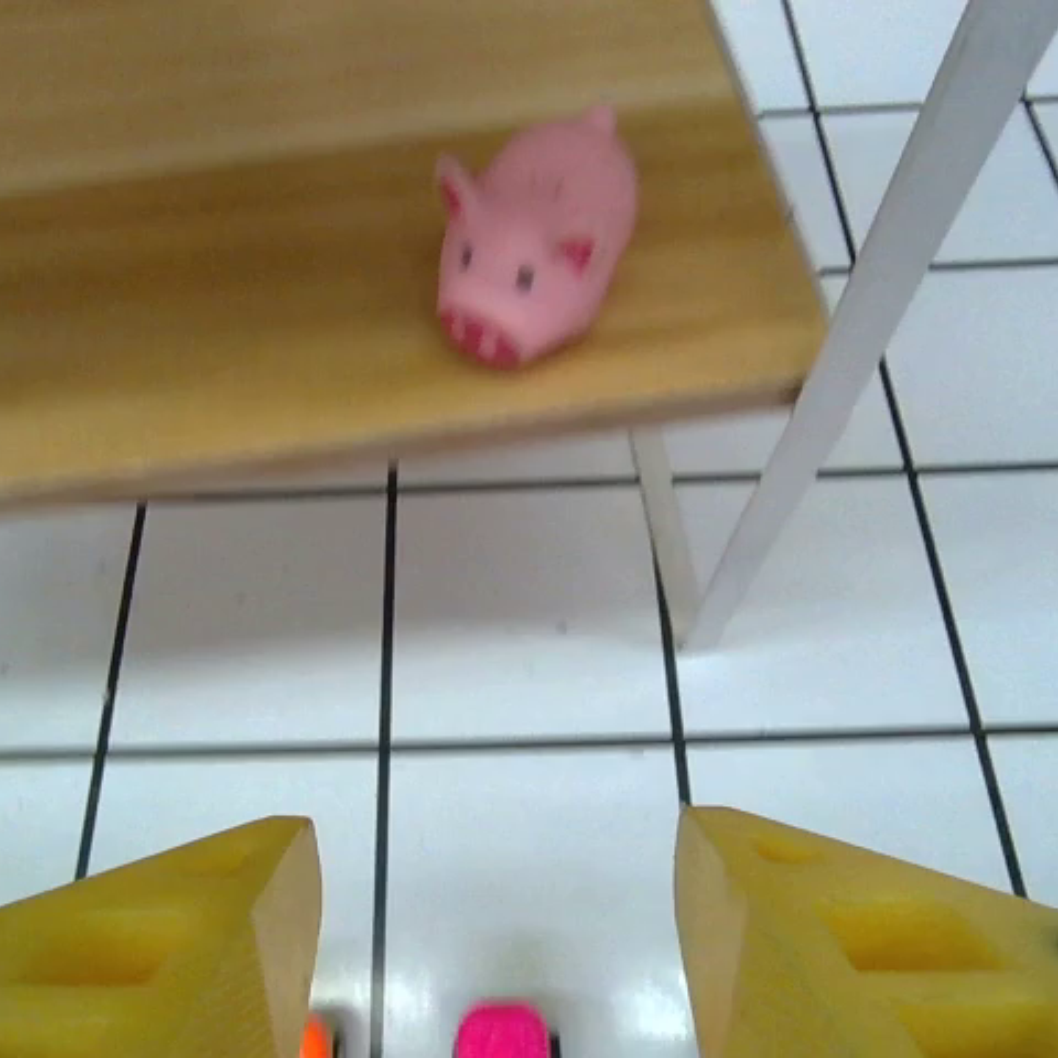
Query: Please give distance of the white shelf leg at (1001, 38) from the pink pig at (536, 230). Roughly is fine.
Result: 70 millimetres.
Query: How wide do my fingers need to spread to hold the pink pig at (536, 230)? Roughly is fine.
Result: 34 millimetres.
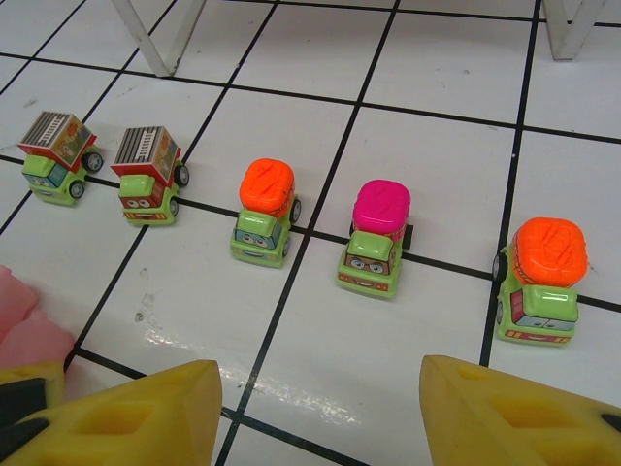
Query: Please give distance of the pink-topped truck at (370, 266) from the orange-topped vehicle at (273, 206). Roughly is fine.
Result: 56 millimetres.
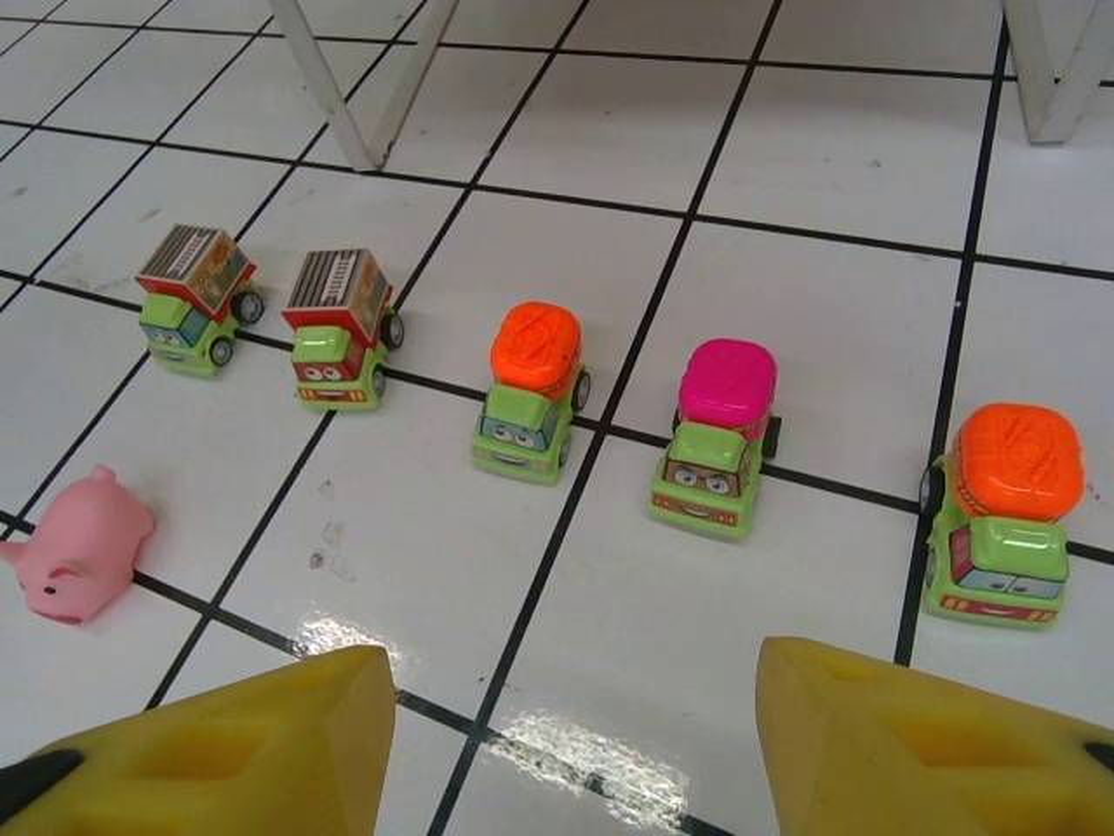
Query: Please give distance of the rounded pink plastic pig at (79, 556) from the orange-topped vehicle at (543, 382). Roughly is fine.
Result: 158 millimetres.
